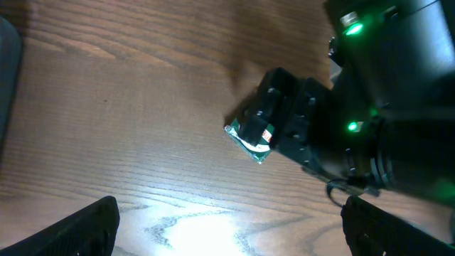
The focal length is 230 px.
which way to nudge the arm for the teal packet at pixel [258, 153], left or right I'd say right.
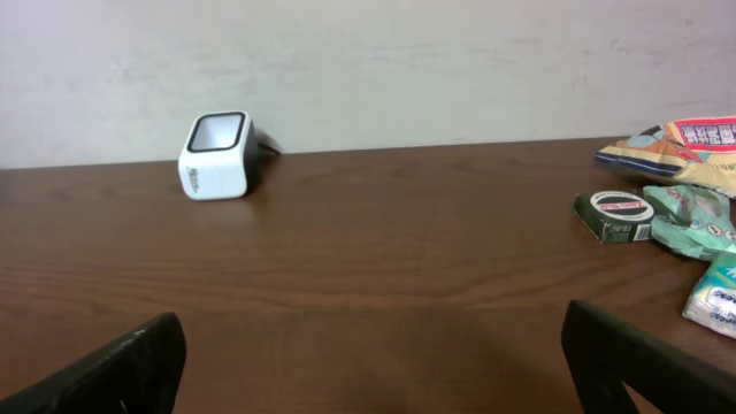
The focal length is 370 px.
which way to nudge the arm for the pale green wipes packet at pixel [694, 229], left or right I'd say right.
